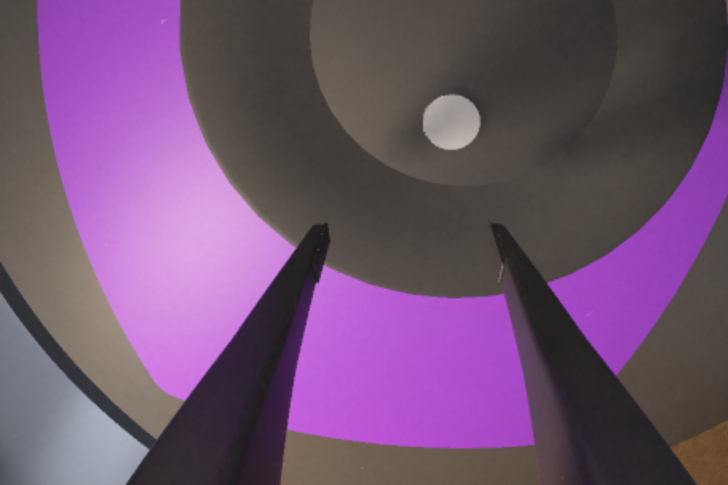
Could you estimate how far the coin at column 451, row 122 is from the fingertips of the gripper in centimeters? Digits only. 4.1
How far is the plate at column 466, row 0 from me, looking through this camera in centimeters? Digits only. 10.7
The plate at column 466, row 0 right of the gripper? yes
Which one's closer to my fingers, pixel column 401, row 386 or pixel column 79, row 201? pixel column 401, row 386
